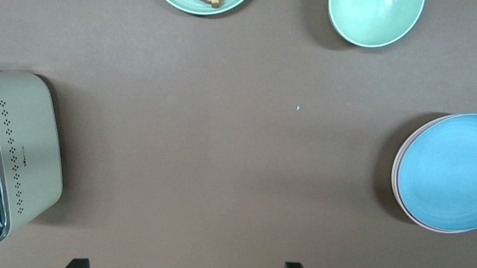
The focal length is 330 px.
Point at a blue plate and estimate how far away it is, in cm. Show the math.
Location: (442, 170)
Edges: (434, 120), (434, 231)
Size in the image = 231 - 120 = 111 px
Physical size ~ 19.1 cm
Depth = focal length * physical size / size in the image = 330 * 19.1 / 111 = 56.8 cm
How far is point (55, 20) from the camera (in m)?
0.56
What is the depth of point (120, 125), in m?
0.60
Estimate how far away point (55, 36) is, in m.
0.57
